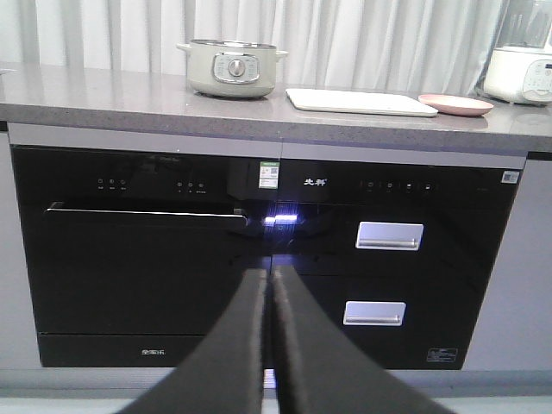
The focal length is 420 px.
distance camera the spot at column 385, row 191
About 102.4 cm.
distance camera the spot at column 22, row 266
About 101.6 cm.
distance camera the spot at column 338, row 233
About 105.8 cm.
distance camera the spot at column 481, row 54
About 152.6 cm.
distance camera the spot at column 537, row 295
About 116.5 cm.
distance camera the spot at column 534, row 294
About 116.3 cm.
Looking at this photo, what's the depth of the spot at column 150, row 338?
Looks like 113.1 cm.
